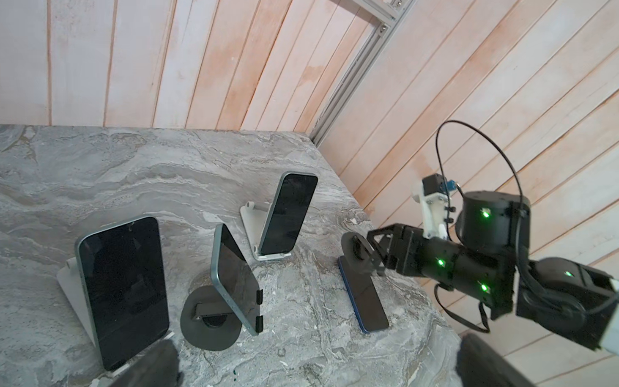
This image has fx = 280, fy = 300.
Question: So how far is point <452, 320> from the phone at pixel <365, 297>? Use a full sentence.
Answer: Measured point to point, point <452, 320> and the phone at pixel <365, 297> are 12.5in apart.

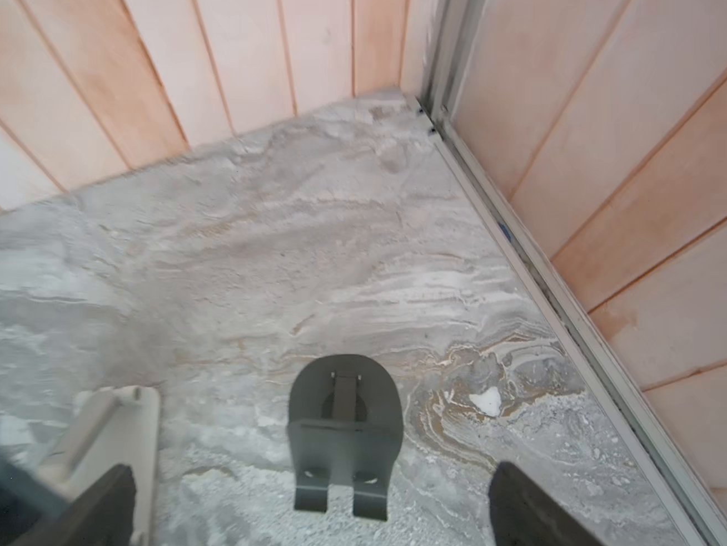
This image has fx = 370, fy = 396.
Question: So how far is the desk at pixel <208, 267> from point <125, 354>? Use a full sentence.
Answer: Measured point to point, the desk at pixel <208, 267> and point <125, 354> are 3.7in apart.

